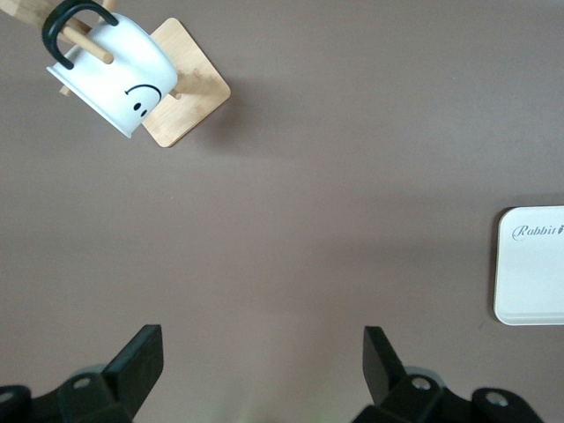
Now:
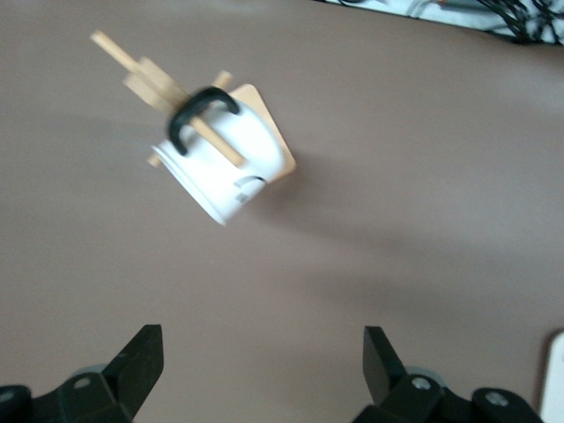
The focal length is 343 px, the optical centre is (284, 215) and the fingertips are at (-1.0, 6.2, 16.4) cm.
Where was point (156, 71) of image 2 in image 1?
out of view
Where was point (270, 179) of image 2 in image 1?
[168, 90]
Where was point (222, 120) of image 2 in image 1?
[102, 32]
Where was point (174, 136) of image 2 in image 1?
[51, 48]
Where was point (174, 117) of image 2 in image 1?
[46, 29]
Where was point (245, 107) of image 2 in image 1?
[123, 18]
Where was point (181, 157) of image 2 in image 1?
[69, 71]
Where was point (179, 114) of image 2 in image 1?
[49, 25]
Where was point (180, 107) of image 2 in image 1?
[48, 19]
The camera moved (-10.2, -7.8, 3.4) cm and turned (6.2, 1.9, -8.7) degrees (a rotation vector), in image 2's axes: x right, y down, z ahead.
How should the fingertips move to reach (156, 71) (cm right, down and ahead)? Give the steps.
In image 1: out of view, so can't triangulate
Depth ≈ 23.9 cm
Right of the camera = (x - centre x) * depth / focal length = (156 - 284) * 23.9 / 343 = -8.9 cm
Down from the camera = (y - centre y) * depth / focal length = (71 - 215) * 23.9 / 343 = -10.0 cm
Offset = (right, down, depth) - fingertips = (-8.9, -10.0, 23.9) - (-1.0, 6.2, 16.4) = (-7.9, -16.2, 7.5) cm
Would closing now pinch that exact spot? no
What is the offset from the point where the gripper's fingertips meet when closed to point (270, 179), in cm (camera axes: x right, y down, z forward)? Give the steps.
In image 1: (168, 90)
Lens distortion: small
With the camera's turn undone = (168, 90) rotated by (-6.2, -1.9, 8.7) degrees = (177, 113)
Parallax in x = 177 - 270 = -93 px
Pixels from centre = 177 - 284 = -107 px
Depth = (focal length * move right - pixels from centre * move ahead) / parallax = (343 * (-10.2) - (-107) * 3.4) / (-93) = (-3498.6 - (-363.8)) / (-93) = -3134.8 / (-93) = 33.7 cm
Right of the camera = (x - centre x) * depth / focal length = (270 - 284) * 33.7 / 343 = -1.4 cm
Down from the camera = (y - centre y) * depth / focal length = (179 - 215) * 33.7 / 343 = -3.5 cm
Offset = (right, down, depth) - fingertips = (-1.4, -3.5, 33.7) - (-1.0, 6.2, 16.4) = (-0.4, -9.7, 17.3) cm
Would closing now pinch that exact spot? no
